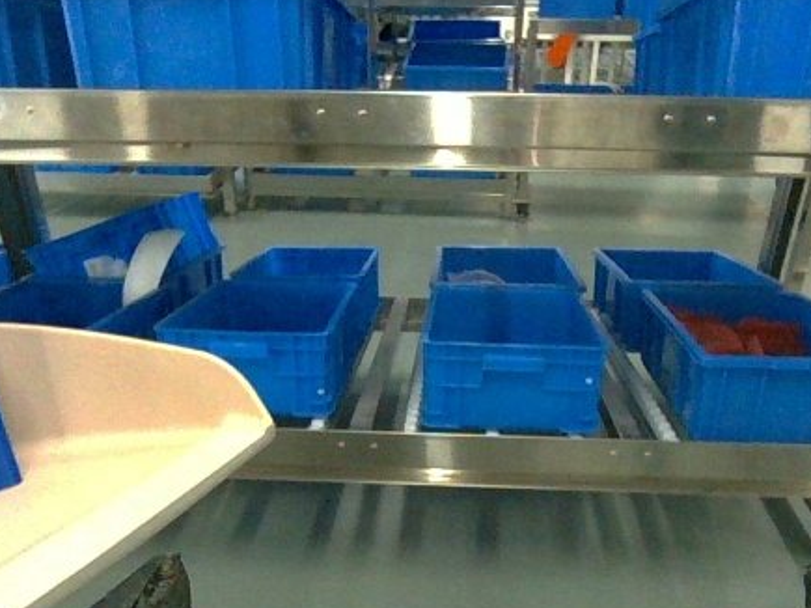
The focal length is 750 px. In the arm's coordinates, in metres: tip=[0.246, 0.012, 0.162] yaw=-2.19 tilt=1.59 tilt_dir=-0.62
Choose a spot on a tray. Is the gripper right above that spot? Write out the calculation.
Tray: at (54, 454)
Spot straight below the gripper: below the image
Gap right in the image ≈ -0.154 m
Gap up in the image ≈ 0.170 m
Image right, in the arm's axes = (cos(yaw), sin(yaw)) = (cos(-2.19), sin(-2.19)) = (-0.580, -0.814)
Image up, in the arm's axes = (-sin(yaw), cos(yaw)) = (0.814, -0.580)
Move = gap right * image right + gap up * image up = -0.154 * (-0.580, -0.814) + 0.170 * (0.814, -0.580) = (0.228, 0.027) m
Goal = tip + move = (0.246, 0.012) + (0.228, 0.027) = (0.474, 0.039) m
Length of the move = sqrt(0.228^2 + 0.027^2) = 0.230 m
Lined up (within 0.02 m)? 0.230 >= 0.02, so no
